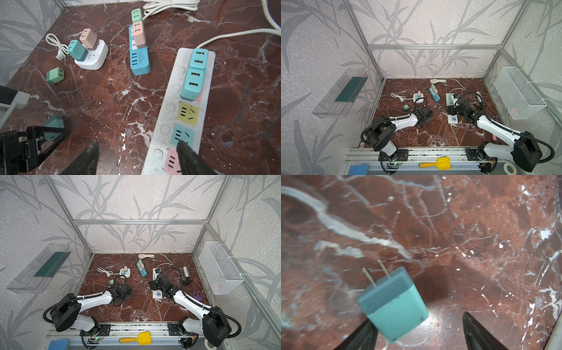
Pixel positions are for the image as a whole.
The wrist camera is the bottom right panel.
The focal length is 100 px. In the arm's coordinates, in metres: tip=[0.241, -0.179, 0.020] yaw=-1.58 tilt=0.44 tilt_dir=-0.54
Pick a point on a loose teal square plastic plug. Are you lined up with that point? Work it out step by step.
Loose teal square plastic plug: pixel (393, 304)
Going straight down, the gripper lands at: (420, 318)
Error right in the picture ≈ -0.024 m
Error up in the picture ≈ 0.023 m
Picture right, in the arm's axes = (cos(yaw), sin(yaw)) = (cos(-1.58), sin(-1.58)) = (-0.009, -1.000)
Picture up, in the arm's axes = (-sin(yaw), cos(yaw)) = (1.000, -0.009)
Move = error right × picture right + error up × picture up = -0.024 × (-0.009, -1.000) + 0.023 × (1.000, -0.009) = (0.023, 0.024) m
Goal = tip + move = (0.241, -0.179) + (0.023, 0.024) = (0.264, -0.155) m
Distance to move = √(0.023² + 0.024²) = 0.033 m
Lined up (within 0.02 m)? 0.033 ≥ 0.02, so no
